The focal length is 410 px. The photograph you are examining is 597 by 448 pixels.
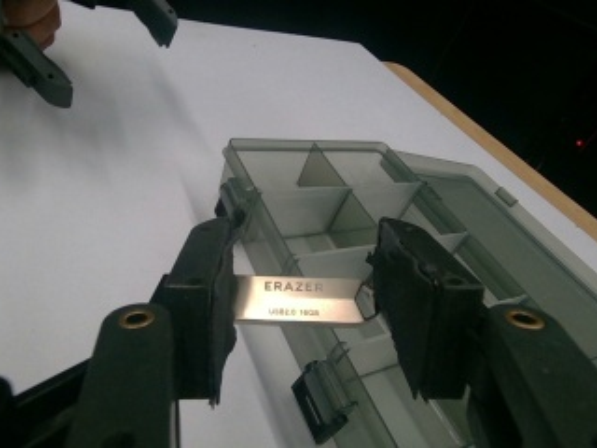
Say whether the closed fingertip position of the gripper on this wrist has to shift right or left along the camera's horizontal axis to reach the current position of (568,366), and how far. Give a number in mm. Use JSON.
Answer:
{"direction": "right", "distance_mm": 36}

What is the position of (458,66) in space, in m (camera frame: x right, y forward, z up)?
(0.551, 1.446, 0.548)

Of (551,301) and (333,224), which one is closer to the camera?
(333,224)

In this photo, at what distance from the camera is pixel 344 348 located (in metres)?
0.16

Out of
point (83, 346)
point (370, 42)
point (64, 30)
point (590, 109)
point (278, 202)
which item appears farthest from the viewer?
point (590, 109)

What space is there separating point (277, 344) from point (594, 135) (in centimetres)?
197.7

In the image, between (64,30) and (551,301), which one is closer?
(551,301)

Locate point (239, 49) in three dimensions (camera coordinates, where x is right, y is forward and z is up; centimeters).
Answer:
(-6.9, 47.0, 20.4)

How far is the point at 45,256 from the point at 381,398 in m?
0.18

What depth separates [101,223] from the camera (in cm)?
22.4

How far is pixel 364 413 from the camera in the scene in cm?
15.2

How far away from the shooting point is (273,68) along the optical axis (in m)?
0.46

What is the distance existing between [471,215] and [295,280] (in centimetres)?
30.4

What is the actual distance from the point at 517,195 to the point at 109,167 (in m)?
0.38

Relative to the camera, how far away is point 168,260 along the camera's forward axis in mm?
221

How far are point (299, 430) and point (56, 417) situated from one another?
140 millimetres

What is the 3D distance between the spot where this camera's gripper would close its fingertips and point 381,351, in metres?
0.10

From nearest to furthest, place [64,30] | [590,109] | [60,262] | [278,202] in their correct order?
[60,262], [278,202], [64,30], [590,109]

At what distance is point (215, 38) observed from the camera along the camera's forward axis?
471 millimetres

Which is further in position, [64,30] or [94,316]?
[64,30]

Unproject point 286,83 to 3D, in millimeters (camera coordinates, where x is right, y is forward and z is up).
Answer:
(-14, 442, 154)

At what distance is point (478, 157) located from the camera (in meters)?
0.45

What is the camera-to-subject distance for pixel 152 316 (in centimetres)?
6.6

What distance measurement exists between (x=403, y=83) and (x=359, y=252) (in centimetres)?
41.7

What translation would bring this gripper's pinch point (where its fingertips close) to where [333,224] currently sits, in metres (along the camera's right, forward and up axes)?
(0.022, 0.158, 0.006)

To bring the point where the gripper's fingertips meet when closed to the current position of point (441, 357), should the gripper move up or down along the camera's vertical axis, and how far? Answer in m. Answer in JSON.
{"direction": "down", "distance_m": 0.017}

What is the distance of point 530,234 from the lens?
361 mm
